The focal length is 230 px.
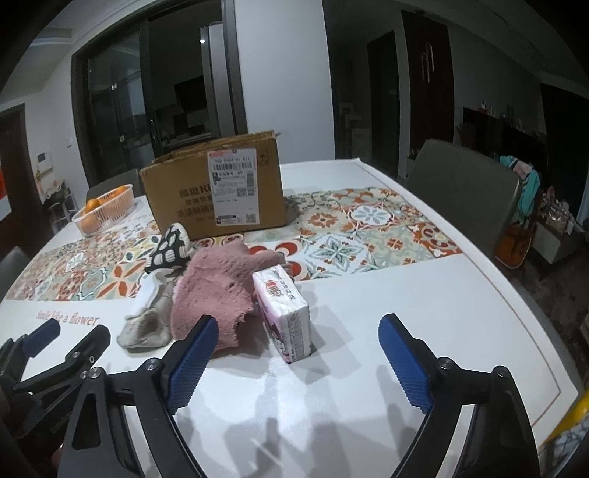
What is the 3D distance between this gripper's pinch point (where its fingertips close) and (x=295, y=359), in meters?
0.08

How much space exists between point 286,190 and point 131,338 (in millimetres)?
447

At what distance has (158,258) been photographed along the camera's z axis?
0.28 meters

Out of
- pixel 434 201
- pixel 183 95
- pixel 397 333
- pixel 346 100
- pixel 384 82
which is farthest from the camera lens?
pixel 346 100

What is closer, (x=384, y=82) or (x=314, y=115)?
(x=314, y=115)

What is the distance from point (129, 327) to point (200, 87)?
3.75m

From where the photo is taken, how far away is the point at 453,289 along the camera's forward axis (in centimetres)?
22.9

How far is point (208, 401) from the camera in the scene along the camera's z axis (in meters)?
0.15

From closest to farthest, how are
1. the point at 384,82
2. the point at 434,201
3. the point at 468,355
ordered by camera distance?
1. the point at 468,355
2. the point at 434,201
3. the point at 384,82

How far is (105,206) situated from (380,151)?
3.47 meters

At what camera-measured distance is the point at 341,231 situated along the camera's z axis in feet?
1.17

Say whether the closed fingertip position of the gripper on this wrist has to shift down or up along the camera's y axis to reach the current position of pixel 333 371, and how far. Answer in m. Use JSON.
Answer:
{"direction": "down", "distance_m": 0.065}

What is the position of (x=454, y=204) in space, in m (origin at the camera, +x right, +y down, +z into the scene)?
(0.337, -0.105, 0.395)

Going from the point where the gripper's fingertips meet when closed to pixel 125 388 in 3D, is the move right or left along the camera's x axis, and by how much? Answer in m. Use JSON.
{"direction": "left", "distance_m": 0.062}

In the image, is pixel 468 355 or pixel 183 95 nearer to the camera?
pixel 468 355

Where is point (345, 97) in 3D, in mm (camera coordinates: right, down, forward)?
(779, -2570, 3035)

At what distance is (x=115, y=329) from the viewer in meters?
0.21

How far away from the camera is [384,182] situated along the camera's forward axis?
53.3 centimetres

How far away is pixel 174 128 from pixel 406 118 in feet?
11.43

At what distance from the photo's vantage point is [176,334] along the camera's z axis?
0.566ft

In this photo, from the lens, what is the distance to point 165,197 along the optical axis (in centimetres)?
31.7

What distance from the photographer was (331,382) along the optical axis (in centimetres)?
16.6

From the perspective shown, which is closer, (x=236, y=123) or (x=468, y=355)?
(x=468, y=355)

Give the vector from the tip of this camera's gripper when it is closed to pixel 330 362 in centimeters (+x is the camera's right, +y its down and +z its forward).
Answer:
(2.8, 5.9, 5.3)

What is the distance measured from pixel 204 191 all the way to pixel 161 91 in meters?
3.84

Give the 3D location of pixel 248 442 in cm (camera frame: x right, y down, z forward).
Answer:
(-3.7, 14.5, 12.5)

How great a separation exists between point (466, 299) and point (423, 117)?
8.666ft
